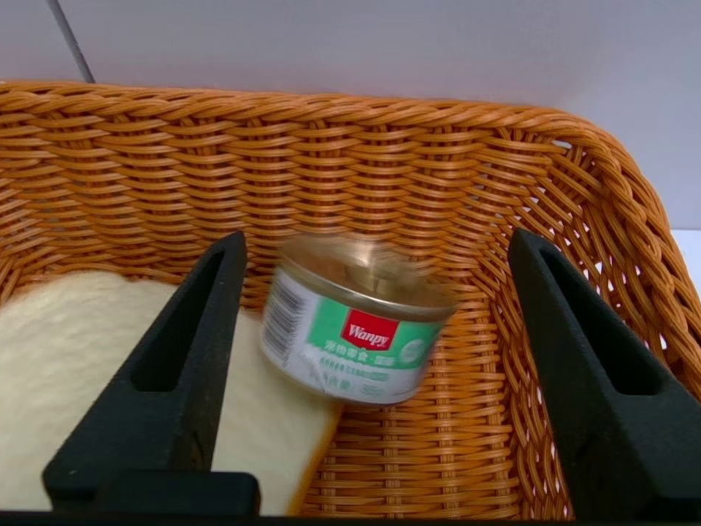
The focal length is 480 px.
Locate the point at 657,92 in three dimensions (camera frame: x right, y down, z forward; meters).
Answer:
(0.125, -0.069, 0.196)

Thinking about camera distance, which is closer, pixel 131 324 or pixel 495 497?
pixel 131 324

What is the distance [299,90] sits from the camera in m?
0.186

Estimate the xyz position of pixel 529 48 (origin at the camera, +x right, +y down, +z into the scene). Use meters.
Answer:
(0.065, -0.079, 0.175)

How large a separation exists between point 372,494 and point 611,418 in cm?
13.7

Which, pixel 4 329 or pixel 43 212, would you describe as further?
pixel 43 212

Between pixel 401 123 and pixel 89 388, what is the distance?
143mm

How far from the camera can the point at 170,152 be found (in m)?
0.185

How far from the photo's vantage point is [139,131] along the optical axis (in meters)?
0.178

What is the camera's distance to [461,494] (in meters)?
0.190

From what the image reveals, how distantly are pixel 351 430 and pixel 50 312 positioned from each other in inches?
4.93

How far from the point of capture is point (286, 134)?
186 millimetres

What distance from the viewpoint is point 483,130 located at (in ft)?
0.621

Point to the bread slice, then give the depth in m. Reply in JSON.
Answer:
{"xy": [47, 380], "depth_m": 0.146}

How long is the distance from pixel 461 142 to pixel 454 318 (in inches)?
3.29

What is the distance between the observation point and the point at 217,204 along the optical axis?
0.202 meters

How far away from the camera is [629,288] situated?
166mm
